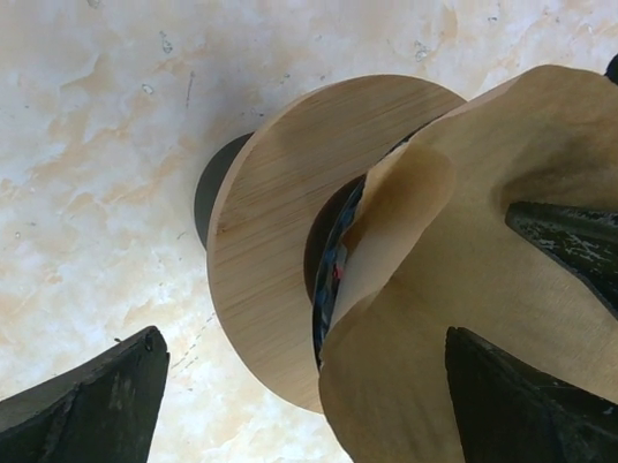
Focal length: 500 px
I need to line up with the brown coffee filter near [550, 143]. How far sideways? right 6.0 cm
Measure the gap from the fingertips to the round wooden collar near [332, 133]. 6.5 cm
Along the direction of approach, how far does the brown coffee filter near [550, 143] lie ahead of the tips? 2.3 cm
